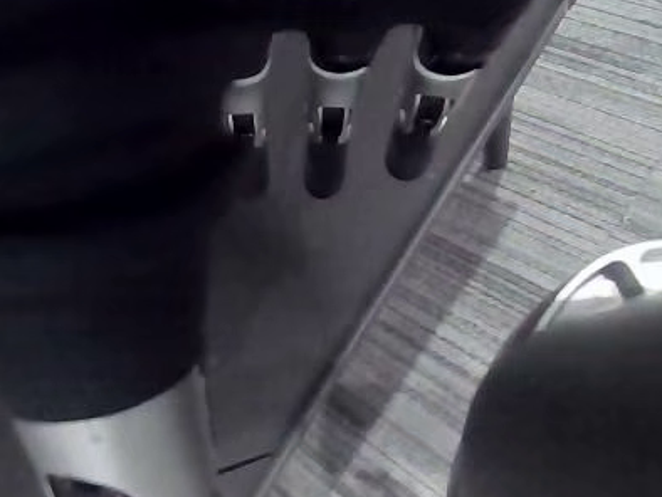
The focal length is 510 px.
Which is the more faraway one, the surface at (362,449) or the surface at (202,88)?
the surface at (362,449)
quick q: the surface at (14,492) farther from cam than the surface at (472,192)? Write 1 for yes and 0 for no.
0
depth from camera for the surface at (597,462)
roughly 14.0cm
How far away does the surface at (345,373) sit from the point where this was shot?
roughly 60.8cm
